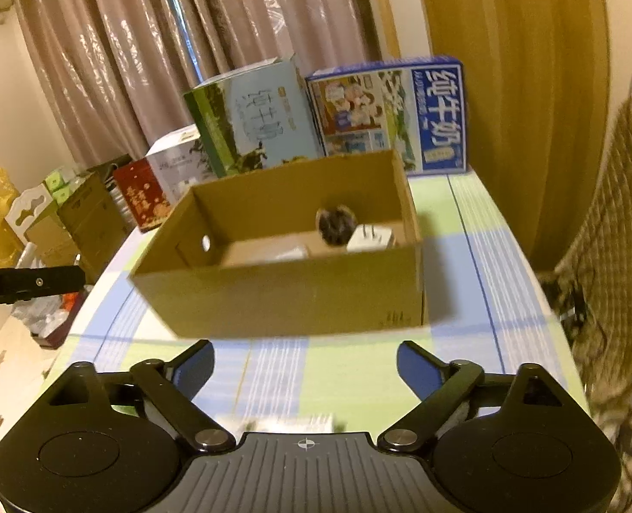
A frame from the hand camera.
depth of the surface at (282, 238)
[mm]
Answer:
around 550 mm
I want to know how far the surface at (353, 133) is from the camera. [mm]
Answer:
around 575 mm
Estimate depth: the surface at (299, 133). [mm]
Answer:
around 548 mm
How far into the scene is the surface at (95, 164), counting from the camera (mm)?
Answer:
around 1653 mm
Depth of the surface at (146, 198) from the viewer (mm)?
Answer:
around 653 mm
How far back from the lens is the surface at (313, 137) (mm)?
Answer:
around 554 mm
Give me the direct distance from the surface at (353, 133) to the surface at (461, 180). [mm]
Answer:
around 227 mm
What distance separates the surface at (461, 180) from the camera (mm)?
Answer:
around 568 mm
